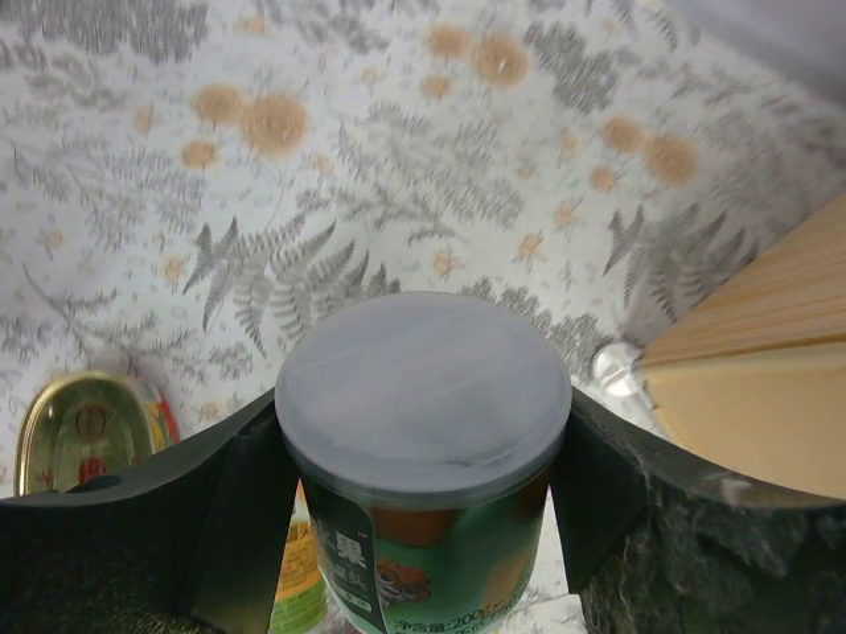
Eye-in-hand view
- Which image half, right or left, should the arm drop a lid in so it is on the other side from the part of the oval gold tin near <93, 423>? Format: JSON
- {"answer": "right"}
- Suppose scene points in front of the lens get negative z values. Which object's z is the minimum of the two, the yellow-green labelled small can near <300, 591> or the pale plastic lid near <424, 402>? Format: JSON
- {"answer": "the yellow-green labelled small can"}
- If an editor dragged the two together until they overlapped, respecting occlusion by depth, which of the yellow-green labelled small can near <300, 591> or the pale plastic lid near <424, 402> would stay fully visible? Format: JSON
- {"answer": "the pale plastic lid"}
